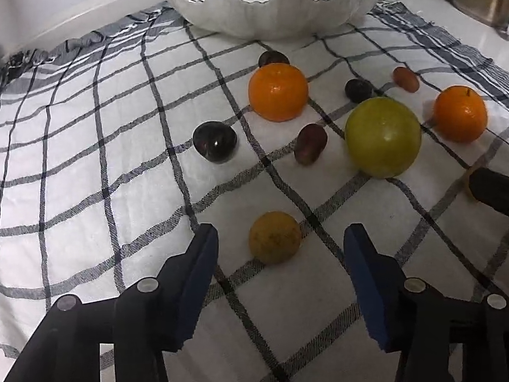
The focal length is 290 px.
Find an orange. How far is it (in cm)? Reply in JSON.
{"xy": [277, 90], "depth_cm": 19.7}
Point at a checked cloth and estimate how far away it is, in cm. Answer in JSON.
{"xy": [77, 180], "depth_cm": 18.2}
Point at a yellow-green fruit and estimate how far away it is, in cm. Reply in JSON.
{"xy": [382, 131], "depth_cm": 15.5}
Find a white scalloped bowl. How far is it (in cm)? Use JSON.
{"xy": [227, 2], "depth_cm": 23.4}
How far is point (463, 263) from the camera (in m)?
0.136
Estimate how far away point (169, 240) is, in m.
0.153
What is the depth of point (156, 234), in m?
0.156
